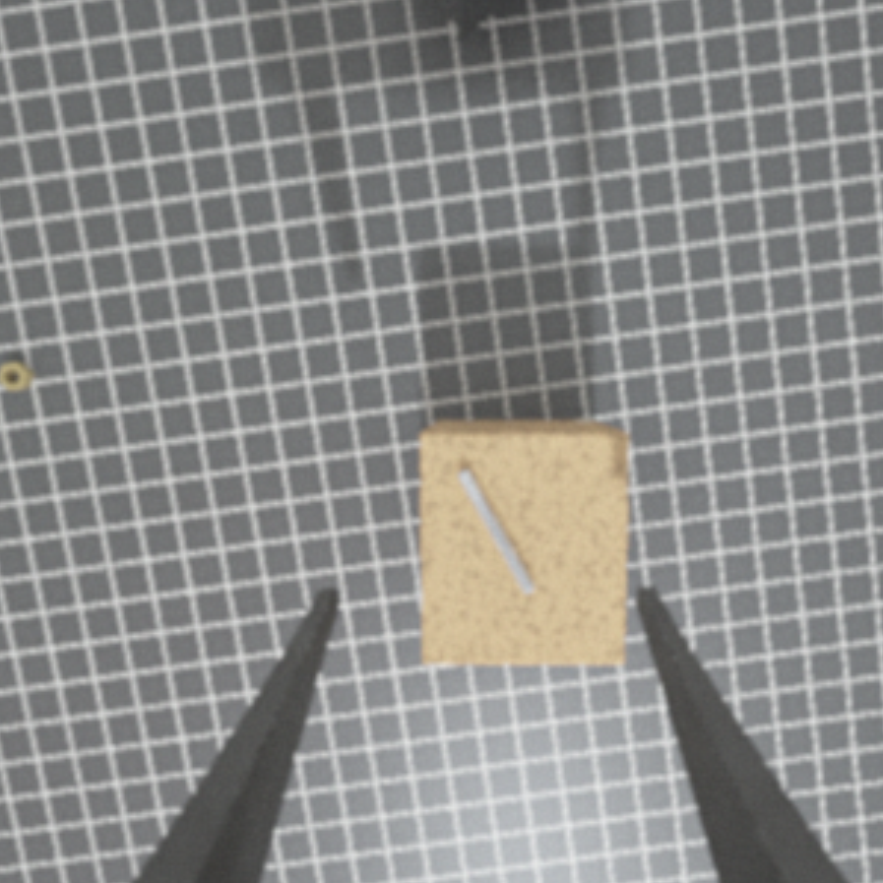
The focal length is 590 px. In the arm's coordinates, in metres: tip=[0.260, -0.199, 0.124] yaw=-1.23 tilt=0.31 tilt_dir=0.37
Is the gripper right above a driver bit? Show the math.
Driver bit: at (497, 530)
Going straight down, the gripper lands at: (488, 564)
Offset right in the image ≈ 0.003 m
Offset up in the image ≈ 0.012 m
Image right, in the arm's axes = (cos(yaw), sin(yaw)) = (cos(-1.23), sin(-1.23)) = (0.334, -0.942)
Image up, in the arm's axes = (-sin(yaw), cos(yaw)) = (0.942, 0.334)
Move = offset right × image right + offset up × image up = 0.003 × (0.334, -0.942) + 0.012 × (0.942, 0.334) = (0.012, 0.001) m
New position = tip + move = (0.260, -0.199) + (0.012, 0.001) = (0.272, -0.198) m
Length of the move = √(0.012² + 0.001²) = 0.012 m
Lined up (within 0.02 m)? 0.012 < 0.02, so yes
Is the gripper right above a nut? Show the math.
Nut: at (10, 376)
Going straight down, the gripper lands at: (488, 564)
Offset right in the image ≈ -0.193 m
Offset up in the image ≈ 0.061 m
Image right, in the arm's axes = (cos(yaw), sin(yaw)) = (cos(-1.23), sin(-1.23)) = (0.334, -0.942)
Image up, in the arm's axes = (-sin(yaw), cos(yaw)) = (0.942, 0.334)
Move = offset right × image right + offset up × image up = -0.193 × (0.334, -0.942) + 0.061 × (0.942, 0.334) = (-0.007, 0.202) m
New position = tip + move = (0.260, -0.199) + (-0.007, 0.202) = (0.253, 0.003) m
Length of the move = √((-0.007)² + 0.202²) = 0.202 m
Lined up (within 0.02 m)? 0.202 ≥ 0.02, so no
